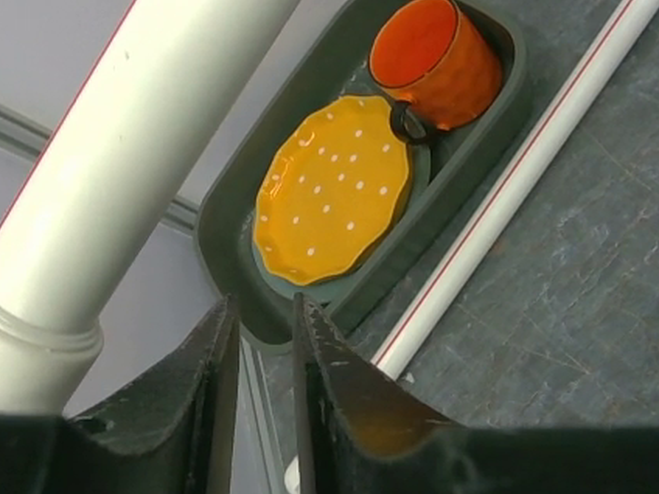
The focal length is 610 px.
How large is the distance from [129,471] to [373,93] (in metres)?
0.602

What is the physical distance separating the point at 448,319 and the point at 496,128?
0.505ft

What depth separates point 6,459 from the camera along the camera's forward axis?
0.033 metres

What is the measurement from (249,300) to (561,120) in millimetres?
321

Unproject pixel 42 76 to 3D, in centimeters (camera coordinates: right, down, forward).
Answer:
(-28.9, -17.2, 58.4)

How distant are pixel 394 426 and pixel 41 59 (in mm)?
611

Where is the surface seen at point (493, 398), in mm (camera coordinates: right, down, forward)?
(116, 108, 451)

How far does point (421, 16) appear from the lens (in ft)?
1.680

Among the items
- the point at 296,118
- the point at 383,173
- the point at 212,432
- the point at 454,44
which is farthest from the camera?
the point at 296,118

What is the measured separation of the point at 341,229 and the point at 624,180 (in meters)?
0.233

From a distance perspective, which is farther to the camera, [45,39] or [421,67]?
[45,39]

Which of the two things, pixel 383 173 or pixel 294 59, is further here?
pixel 294 59

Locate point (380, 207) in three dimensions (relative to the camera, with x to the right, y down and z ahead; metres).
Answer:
(0.043, -0.035, 0.541)

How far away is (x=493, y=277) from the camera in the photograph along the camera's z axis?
0.485 meters

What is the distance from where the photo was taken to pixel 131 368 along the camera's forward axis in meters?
0.582

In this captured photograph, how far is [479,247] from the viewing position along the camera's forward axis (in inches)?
19.33

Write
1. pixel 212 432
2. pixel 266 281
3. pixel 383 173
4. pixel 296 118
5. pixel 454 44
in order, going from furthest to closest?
pixel 296 118
pixel 266 281
pixel 383 173
pixel 454 44
pixel 212 432

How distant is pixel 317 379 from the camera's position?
0.102 m

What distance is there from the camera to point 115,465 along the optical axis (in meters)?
0.044

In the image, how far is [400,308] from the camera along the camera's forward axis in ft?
1.705

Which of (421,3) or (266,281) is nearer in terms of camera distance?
(421,3)

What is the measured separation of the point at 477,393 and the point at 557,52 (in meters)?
0.287

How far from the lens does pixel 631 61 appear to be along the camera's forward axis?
18.68 inches
